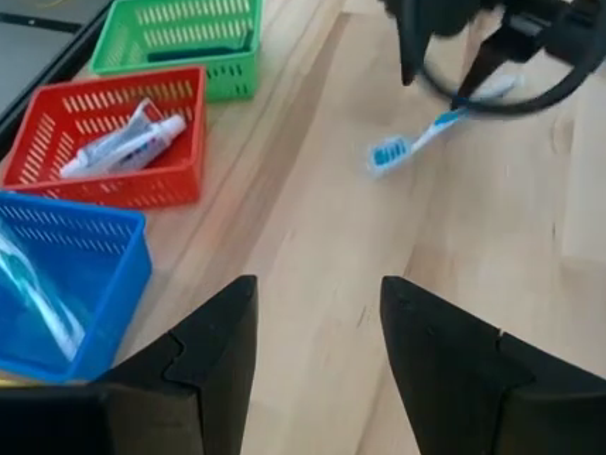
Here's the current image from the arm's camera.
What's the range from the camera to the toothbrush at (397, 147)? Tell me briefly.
In this image, the depth of the toothbrush at (397, 147) is roughly 14 inches.
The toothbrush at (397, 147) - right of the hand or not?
yes
